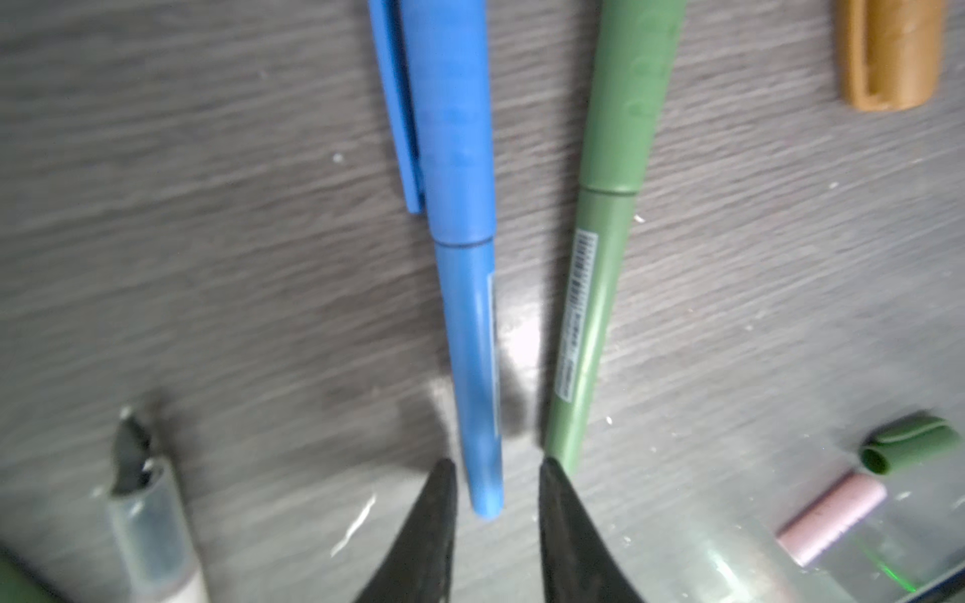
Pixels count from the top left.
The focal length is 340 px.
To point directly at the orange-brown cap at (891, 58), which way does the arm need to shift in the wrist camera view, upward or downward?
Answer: up
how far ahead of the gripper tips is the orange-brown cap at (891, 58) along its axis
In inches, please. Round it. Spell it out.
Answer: one inch
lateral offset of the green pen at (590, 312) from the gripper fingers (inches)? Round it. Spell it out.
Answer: right one inch
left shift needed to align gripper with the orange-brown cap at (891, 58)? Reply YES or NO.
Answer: NO
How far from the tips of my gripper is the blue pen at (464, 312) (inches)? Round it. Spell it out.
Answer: two inches
